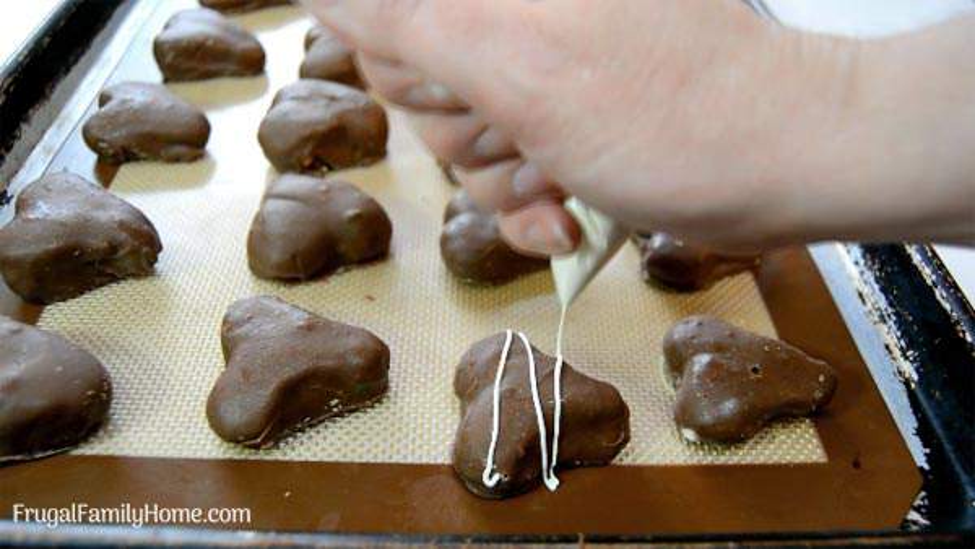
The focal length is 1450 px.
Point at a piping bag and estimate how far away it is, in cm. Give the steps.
Position in the image: (585, 254)
Edges: (558, 350), (602, 213)
Apparent size = sqrt((602 - 558)^2 + (350 - 213)^2) = 144 px
Real size: about 3.2 cm
Depth = focal length * real size / apparent size = 1450 * 3.2 / 144 = 32.2 cm
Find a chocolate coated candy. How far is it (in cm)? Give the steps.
Position in the image: (290, 371)
Edges: (210, 393), (389, 350)
Apparent size = sqrt((389 - 210)^2 + (393 - 350)^2) = 184 px
Real size: about 4.7 cm
Depth = focal length * real size / apparent size = 1450 * 4.7 / 184 = 37.0 cm
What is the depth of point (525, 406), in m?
0.361
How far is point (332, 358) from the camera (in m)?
0.372
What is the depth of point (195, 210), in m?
0.444
